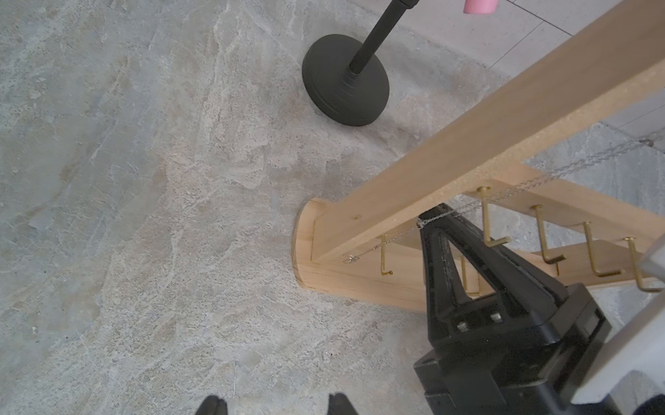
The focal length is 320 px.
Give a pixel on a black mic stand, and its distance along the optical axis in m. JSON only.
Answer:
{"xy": [346, 84], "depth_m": 0.389}

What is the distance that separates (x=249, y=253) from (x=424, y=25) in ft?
1.404

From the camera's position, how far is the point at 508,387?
17.7cm

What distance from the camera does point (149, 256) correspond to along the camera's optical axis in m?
0.247

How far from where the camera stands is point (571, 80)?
6.52 inches

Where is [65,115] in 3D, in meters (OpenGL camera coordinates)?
(-0.232, 0.076, -0.249)

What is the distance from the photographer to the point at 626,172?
2.076ft

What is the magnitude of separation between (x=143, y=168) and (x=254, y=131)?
4.56 inches

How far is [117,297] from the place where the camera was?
0.227m

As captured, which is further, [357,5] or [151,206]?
[357,5]

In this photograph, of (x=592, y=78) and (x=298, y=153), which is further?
(x=298, y=153)

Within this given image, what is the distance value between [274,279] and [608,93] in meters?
0.239

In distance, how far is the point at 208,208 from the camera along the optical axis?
11.15 inches

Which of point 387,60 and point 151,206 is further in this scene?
point 387,60

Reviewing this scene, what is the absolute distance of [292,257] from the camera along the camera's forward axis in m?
0.307

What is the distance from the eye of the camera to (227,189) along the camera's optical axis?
11.73 inches

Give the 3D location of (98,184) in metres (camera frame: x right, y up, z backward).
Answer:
(-0.198, 0.018, -0.245)

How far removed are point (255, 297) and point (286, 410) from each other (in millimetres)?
91
